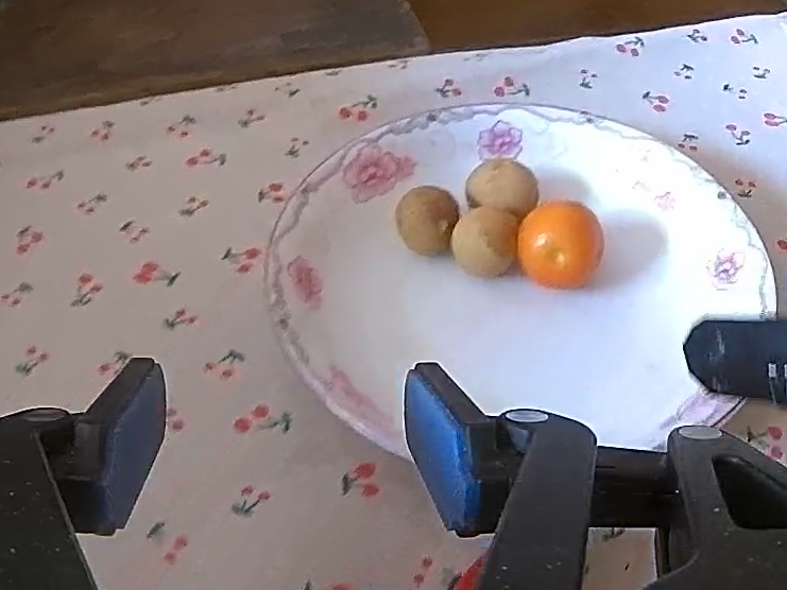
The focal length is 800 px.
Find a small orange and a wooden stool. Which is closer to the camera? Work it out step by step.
Small orange: at (560, 242), depth ≈ 27.6 cm
Wooden stool: at (159, 32), depth ≈ 47.7 cm
Compare the depths: 27.6 < 47.7
Closer to the camera: small orange
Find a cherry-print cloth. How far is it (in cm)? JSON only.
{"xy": [17, 257], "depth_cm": 33.8}
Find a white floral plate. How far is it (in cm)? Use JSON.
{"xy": [359, 310], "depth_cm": 28.9}
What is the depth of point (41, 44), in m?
0.481
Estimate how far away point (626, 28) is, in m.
0.917
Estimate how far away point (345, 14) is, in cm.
47.2
